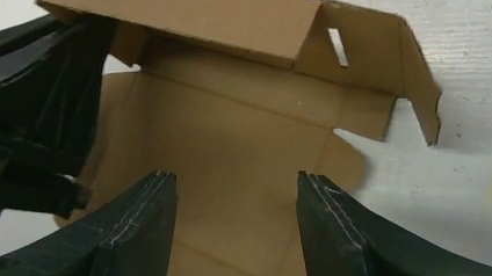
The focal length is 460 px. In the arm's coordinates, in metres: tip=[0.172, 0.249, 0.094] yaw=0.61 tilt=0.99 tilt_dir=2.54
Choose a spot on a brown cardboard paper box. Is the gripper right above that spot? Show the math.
Brown cardboard paper box: at (233, 104)
Going straight down, the gripper lands at: (317, 150)
Gap right in the picture ≈ -0.047 m
Gap up in the picture ≈ 0.024 m
Picture right, in the arm's axes = (cos(yaw), sin(yaw)) = (cos(0.61), sin(0.61)) = (0.820, 0.573)
Picture up, in the arm's axes = (-sin(yaw), cos(yaw)) = (-0.573, 0.820)
Move = gap right × picture right + gap up × picture up = -0.047 × (0.820, 0.573) + 0.024 × (-0.573, 0.820) = (-0.052, -0.007) m
New position = tip + move = (0.172, 0.249) + (-0.052, -0.007) = (0.120, 0.242) m
Distance to move = √((-0.052)² + (-0.007)²) = 0.052 m
Lined up (within 0.02 m)? 0.052 ≥ 0.02, so no
